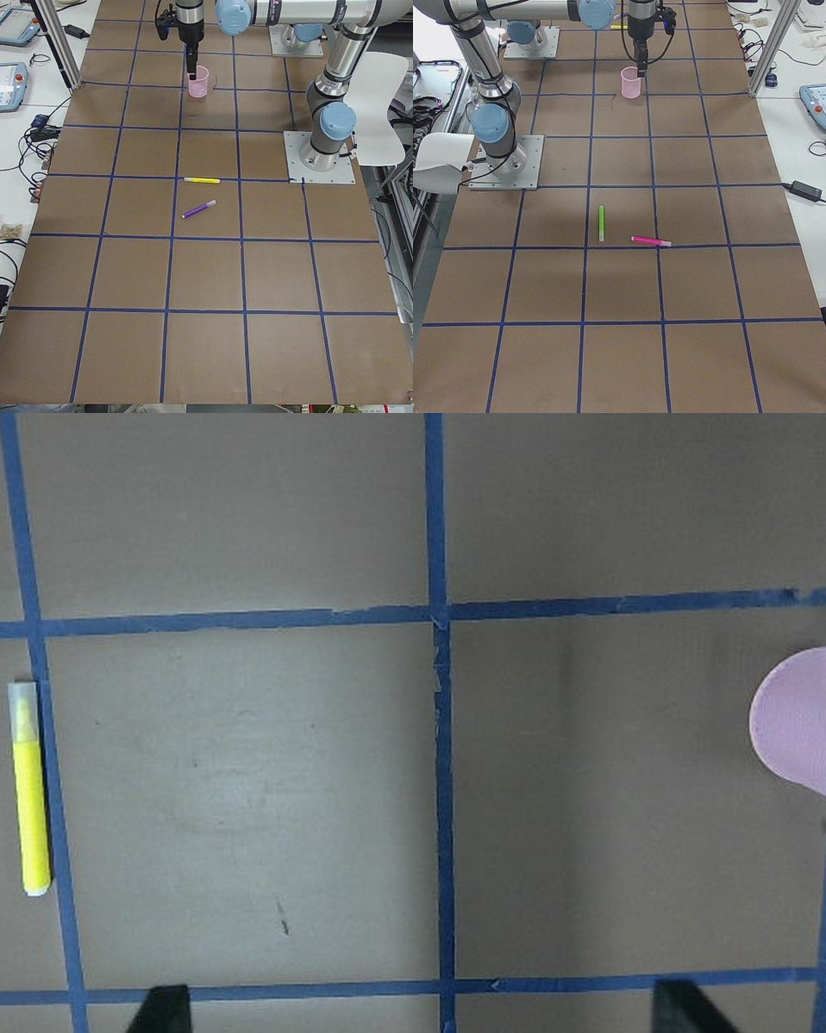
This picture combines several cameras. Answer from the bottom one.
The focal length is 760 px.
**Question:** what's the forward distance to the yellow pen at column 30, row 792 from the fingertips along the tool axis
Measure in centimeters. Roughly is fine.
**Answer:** 30 centimeters in the pointing direction.

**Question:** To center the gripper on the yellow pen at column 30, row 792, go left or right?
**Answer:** That's left.

